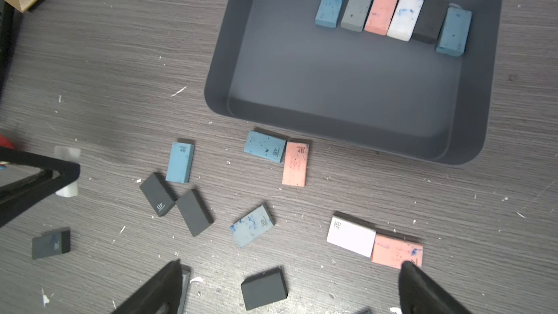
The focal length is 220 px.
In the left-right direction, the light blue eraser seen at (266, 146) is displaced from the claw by 3.5 cm left.
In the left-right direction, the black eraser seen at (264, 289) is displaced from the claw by 3.4 cm left.
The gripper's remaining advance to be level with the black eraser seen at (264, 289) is 8.0 cm.
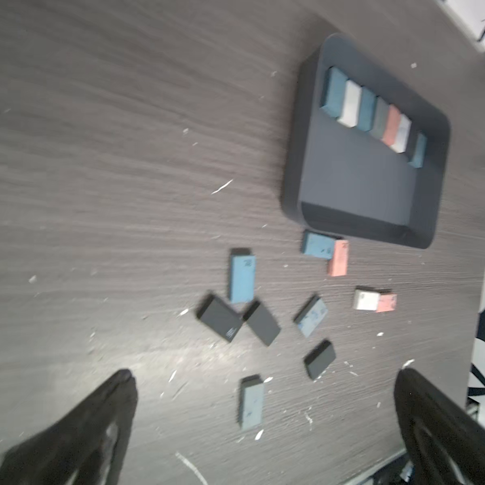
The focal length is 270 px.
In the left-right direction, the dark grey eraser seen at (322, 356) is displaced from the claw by 8.0 cm right.
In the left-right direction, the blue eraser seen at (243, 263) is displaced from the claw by 1.6 cm left.
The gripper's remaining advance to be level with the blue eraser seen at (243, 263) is 17.0 cm.
